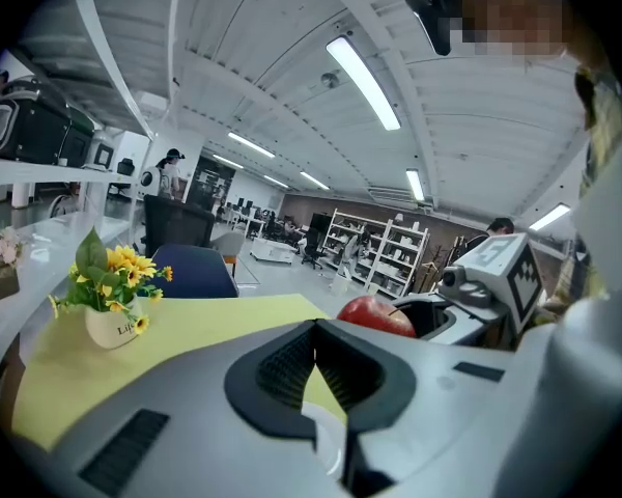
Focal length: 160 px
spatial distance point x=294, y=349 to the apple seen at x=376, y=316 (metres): 0.07
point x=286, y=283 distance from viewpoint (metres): 2.74
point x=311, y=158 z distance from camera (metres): 3.80
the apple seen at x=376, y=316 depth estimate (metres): 0.12
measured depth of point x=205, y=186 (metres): 4.42
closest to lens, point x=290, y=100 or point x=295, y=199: point x=290, y=100
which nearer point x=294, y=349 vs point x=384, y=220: point x=294, y=349
